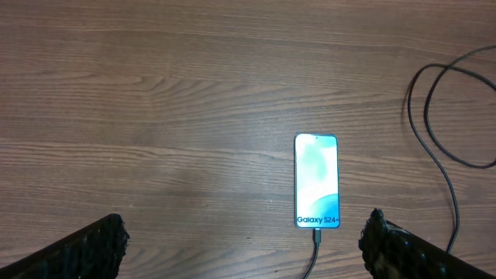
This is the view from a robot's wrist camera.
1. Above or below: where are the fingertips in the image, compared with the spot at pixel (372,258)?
above
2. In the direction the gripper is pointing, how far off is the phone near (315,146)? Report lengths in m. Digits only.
0.32
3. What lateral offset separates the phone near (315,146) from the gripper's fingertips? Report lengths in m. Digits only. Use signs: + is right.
0.12
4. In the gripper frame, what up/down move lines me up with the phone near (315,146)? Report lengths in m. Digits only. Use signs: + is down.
0.13
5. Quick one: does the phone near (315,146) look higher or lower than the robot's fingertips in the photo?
higher
